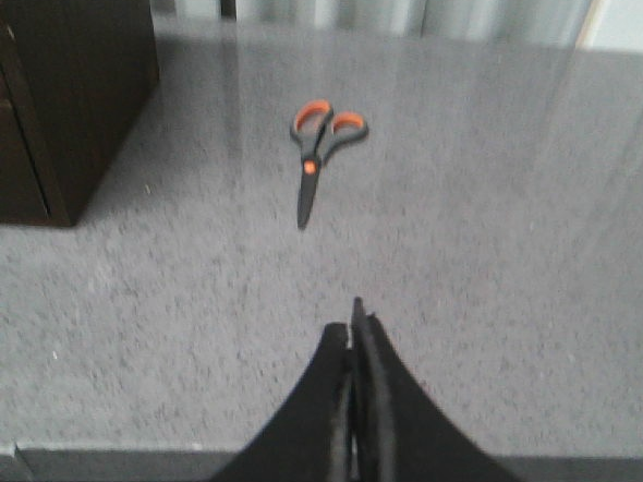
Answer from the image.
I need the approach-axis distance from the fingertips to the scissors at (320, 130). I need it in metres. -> approximately 0.443 m
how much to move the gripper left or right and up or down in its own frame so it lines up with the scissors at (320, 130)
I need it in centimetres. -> left 3.1 cm, down 3.9 cm
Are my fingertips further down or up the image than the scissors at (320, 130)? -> down
